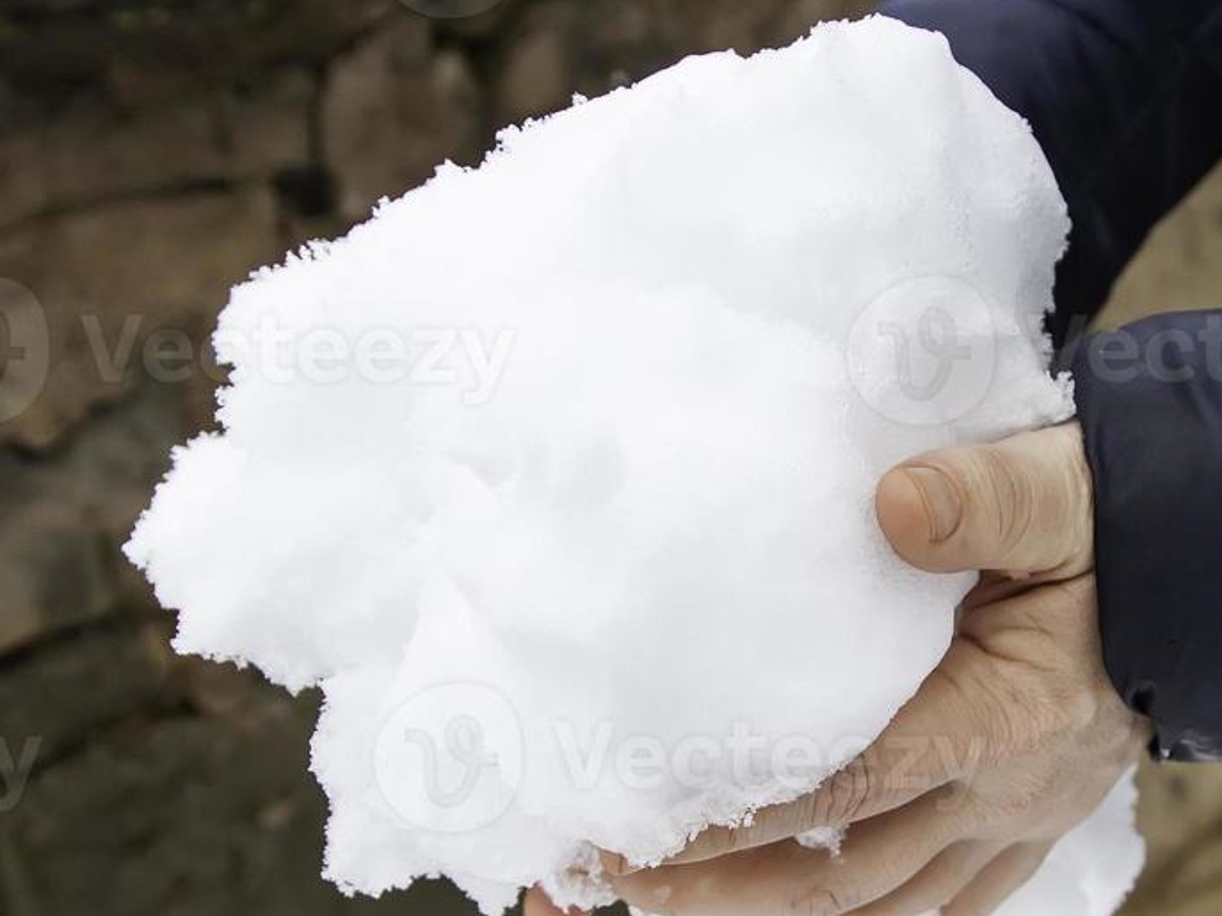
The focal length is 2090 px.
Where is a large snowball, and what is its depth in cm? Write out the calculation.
Location: (627, 468)
Opposite edges: (317, 739), (1020, 125)
Apparent span = √((1020 − 317)² + (739 − 125)²) = 933 px
True span ≈ 23.0 cm
Distance = focal length × true span ÷ apparent span = 2090 × 23.0 ÷ 933 = 51.5 cm
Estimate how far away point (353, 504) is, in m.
0.531
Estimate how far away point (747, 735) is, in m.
0.491
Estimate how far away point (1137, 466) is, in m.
0.495
